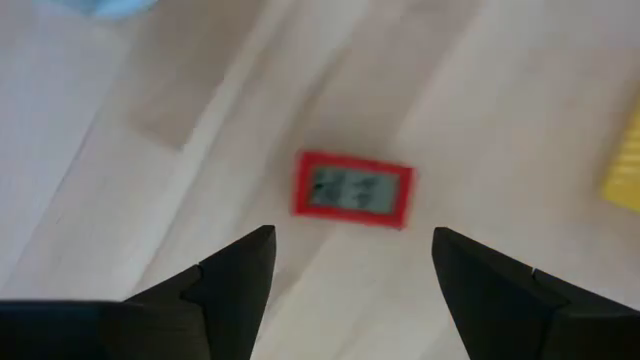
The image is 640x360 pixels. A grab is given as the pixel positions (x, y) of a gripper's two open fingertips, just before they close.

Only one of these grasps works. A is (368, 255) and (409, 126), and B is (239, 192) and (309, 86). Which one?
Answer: A

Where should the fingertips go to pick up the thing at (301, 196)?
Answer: [[342, 235], [359, 136]]

